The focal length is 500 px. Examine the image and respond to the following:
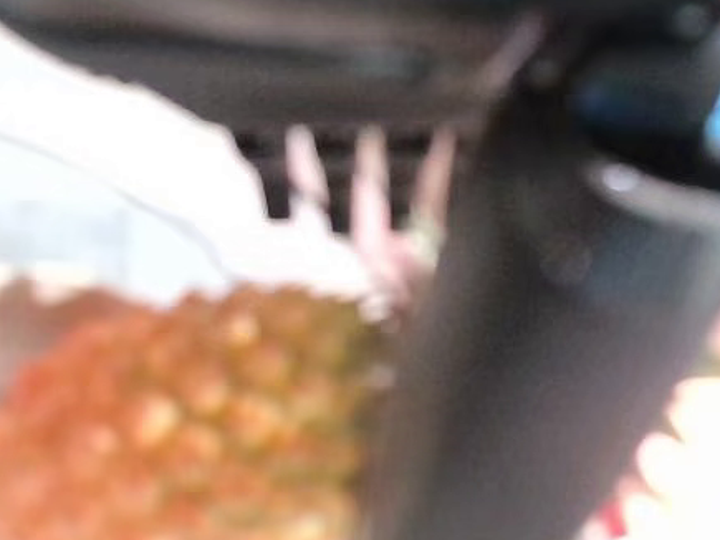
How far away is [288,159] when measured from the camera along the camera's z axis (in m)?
0.124

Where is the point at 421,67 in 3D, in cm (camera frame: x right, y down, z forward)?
(0.7, -2.3, 5.7)

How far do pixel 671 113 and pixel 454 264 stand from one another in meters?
0.033

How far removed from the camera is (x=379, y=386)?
149mm

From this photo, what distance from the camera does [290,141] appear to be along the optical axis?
0.116 metres

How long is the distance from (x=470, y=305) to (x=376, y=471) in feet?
0.159

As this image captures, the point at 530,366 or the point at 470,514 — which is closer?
the point at 530,366

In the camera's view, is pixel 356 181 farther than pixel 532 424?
Yes

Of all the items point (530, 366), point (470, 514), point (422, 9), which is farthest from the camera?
point (470, 514)

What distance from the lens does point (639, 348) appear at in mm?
64

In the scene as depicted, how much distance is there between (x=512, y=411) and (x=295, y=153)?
0.321 ft

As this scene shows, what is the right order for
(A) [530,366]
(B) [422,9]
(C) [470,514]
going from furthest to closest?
1. (C) [470,514]
2. (A) [530,366]
3. (B) [422,9]

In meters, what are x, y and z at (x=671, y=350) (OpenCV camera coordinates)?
(0.042, 0.011, 0.066)

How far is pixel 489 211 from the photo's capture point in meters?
0.066

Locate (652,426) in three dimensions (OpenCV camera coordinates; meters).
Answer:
(0.047, 0.025, 0.078)

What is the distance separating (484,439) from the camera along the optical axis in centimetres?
8.1

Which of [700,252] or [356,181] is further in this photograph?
[356,181]

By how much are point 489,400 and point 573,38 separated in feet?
0.165

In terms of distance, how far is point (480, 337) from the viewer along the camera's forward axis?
0.071m

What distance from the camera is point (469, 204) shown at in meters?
0.070

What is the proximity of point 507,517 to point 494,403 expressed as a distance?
0.033m

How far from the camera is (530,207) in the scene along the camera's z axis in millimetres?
60

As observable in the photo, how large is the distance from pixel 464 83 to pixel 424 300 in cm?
3.5
